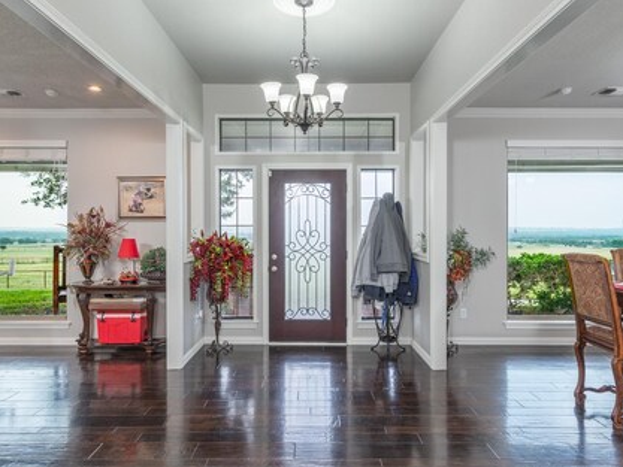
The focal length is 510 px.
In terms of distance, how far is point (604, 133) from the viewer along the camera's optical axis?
19.5ft

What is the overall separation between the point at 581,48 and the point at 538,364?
9.44ft

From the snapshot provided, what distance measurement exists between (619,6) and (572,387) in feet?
9.51

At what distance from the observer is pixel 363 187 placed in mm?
5809

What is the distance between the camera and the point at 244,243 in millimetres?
5614

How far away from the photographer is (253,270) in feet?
19.0

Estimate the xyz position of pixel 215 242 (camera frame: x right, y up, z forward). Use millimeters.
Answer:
(-966, -91, 5148)

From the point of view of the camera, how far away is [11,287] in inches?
254

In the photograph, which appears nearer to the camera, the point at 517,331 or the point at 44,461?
the point at 44,461

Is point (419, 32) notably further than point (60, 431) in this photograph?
Yes

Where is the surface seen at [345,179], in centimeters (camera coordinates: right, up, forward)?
(39, 61, 577)

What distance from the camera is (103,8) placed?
3.00m

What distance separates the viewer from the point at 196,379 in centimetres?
442

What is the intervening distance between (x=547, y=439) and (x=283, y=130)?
4022 mm

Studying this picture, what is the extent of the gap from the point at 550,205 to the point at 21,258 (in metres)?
6.55

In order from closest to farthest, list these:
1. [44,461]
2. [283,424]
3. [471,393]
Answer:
1. [44,461]
2. [283,424]
3. [471,393]

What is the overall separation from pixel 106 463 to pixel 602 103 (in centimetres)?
591

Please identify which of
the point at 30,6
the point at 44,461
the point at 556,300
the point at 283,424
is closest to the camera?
the point at 30,6

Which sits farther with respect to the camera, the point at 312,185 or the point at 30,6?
the point at 312,185

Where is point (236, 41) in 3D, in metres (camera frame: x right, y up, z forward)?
(-0.64, 1.66, 4.39)

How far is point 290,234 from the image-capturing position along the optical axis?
580 cm

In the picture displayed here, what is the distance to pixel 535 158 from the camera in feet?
19.7

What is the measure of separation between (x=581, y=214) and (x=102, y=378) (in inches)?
223
